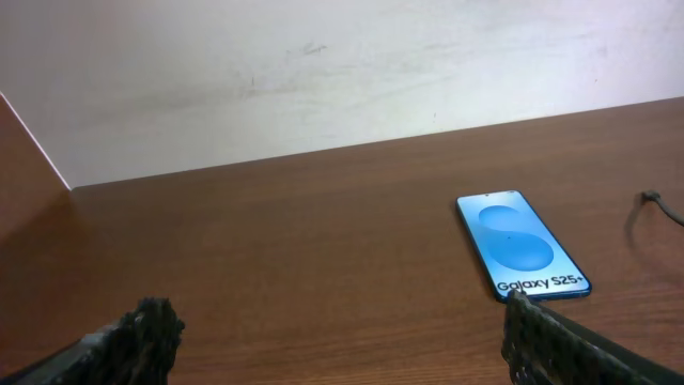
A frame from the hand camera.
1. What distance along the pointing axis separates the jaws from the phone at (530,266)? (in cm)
18 centimetres.
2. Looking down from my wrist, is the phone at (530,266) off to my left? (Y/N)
N.
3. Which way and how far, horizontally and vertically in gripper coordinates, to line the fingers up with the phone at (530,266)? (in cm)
Right: 17 centimetres and down: 12 centimetres.
